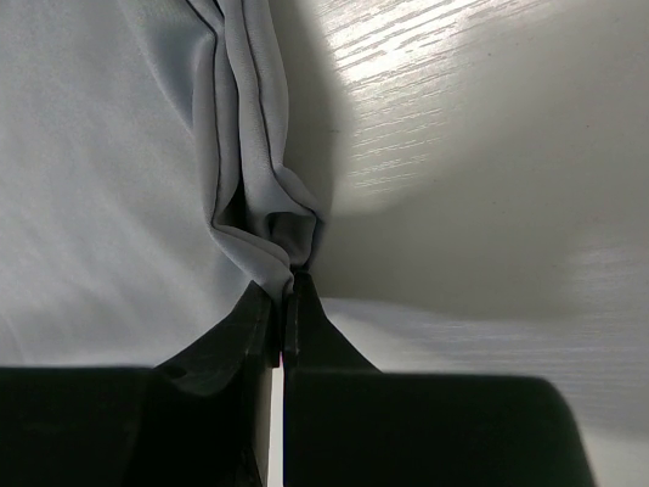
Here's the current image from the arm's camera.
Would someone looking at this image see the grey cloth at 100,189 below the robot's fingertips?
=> no
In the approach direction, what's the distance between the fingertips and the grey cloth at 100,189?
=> 4.1 centimetres
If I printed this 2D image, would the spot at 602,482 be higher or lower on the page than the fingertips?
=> lower
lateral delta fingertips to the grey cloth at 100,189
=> 7.0 centimetres left
